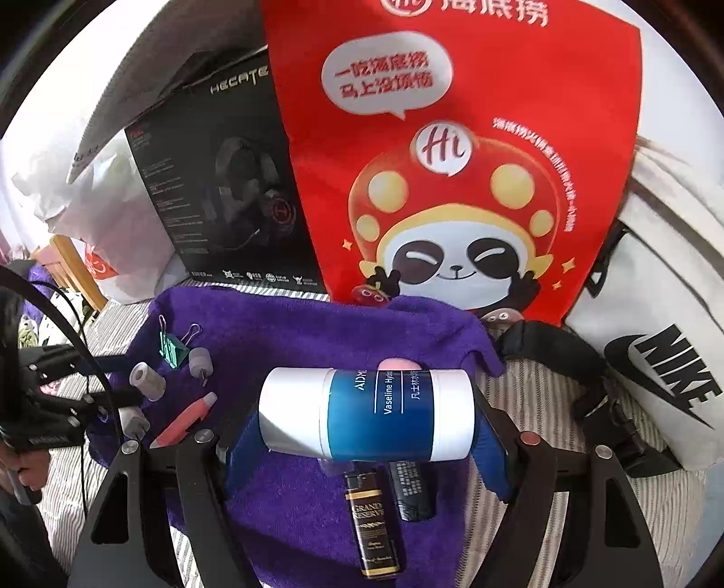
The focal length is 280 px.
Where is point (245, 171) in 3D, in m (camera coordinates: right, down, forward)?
(-0.101, -0.112, 0.194)

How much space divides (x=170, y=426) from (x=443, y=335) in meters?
0.241

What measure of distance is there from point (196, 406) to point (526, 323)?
29.0 centimetres

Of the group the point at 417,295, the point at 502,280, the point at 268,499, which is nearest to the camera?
the point at 268,499

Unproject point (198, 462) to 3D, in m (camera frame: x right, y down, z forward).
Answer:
(-0.046, 0.042, 0.057)

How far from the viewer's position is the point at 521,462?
0.063 m

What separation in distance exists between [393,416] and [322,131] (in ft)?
0.534

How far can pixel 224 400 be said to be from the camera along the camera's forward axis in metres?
0.208

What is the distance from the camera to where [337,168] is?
165mm

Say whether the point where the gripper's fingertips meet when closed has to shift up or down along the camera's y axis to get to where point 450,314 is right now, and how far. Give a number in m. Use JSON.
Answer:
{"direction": "up", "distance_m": 0.031}

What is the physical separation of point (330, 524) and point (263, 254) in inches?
9.65

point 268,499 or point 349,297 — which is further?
point 349,297

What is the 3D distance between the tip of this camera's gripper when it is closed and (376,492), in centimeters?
8.2

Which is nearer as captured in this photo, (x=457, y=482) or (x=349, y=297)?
(x=457, y=482)

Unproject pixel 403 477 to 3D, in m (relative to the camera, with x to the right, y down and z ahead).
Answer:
(0.023, 0.107, 0.151)

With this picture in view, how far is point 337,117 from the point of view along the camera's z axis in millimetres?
140

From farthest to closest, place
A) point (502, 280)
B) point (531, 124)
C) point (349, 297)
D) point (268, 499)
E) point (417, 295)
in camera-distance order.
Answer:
point (349, 297), point (417, 295), point (502, 280), point (268, 499), point (531, 124)

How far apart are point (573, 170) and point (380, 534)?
25.0cm

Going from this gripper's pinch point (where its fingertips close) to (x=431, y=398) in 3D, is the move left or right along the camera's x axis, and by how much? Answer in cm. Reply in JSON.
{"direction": "right", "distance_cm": 2.0}

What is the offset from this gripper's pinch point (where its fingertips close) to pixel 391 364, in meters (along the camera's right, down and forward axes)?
(0.016, 0.006, 0.072)

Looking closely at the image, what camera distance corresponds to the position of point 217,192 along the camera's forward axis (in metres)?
0.215

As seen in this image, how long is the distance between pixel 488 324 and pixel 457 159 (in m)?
0.142

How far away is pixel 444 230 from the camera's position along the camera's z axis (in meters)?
0.176

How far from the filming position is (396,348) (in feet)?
0.705

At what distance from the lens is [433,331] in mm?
200

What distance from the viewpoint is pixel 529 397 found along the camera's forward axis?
0.190 m

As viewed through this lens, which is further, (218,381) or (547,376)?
(218,381)
